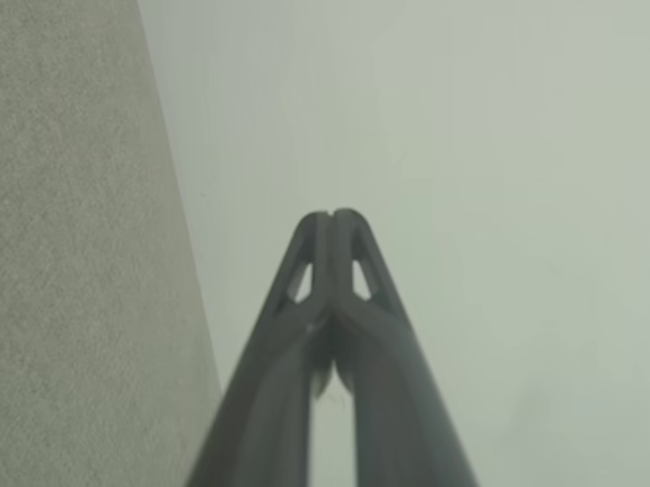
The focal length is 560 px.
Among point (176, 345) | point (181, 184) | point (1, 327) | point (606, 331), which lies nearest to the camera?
point (1, 327)

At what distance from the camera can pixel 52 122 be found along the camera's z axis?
0.25 metres

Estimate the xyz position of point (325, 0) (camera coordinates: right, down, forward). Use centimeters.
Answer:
(0.0, -24.9, 54.6)

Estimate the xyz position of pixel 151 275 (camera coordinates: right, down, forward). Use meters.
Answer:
(-0.114, 0.020, 0.375)

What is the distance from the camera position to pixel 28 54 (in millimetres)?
231

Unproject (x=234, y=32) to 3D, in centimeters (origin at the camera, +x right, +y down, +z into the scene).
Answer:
(-9.6, -22.3, 57.0)

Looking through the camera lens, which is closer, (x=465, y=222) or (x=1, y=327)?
(x=1, y=327)

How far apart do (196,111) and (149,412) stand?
36.6 centimetres

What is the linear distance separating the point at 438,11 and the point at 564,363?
24.27 inches

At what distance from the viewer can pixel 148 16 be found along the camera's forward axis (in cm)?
56.4

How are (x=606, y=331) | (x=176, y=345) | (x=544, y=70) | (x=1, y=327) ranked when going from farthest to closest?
(x=606, y=331), (x=544, y=70), (x=176, y=345), (x=1, y=327)

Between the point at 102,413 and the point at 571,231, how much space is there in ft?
2.04

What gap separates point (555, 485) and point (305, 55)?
897 millimetres

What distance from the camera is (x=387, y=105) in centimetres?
61.7

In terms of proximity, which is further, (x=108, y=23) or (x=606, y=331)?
(x=606, y=331)

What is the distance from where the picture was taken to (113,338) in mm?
318

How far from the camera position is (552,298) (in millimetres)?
805

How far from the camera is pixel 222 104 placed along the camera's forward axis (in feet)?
2.05

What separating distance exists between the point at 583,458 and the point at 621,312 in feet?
1.02

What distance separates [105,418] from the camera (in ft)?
1.02

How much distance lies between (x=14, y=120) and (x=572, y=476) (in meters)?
1.07

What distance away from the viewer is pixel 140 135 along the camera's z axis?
353 mm

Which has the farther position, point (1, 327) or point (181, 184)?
point (181, 184)
